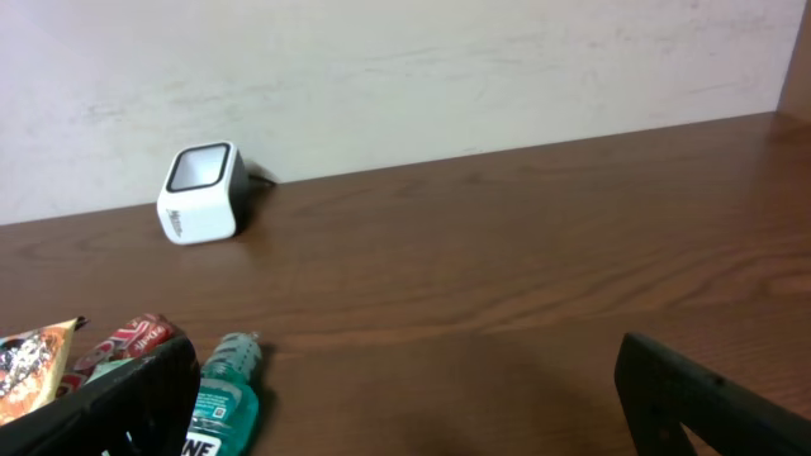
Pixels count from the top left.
(1) side-to-side offset of the red-brown candy wrapper @ x=147, y=331 from fingertips
Solution: 21.2 cm left to line up with the red-brown candy wrapper @ x=147, y=331.
(2) Is the packet @ x=34, y=350 on the gripper's right or left side?
Solution: Easy: left.
(3) how far forward along the approach axis is the packet @ x=34, y=350 relative to the finger tips
Solution: 13.3 cm forward.
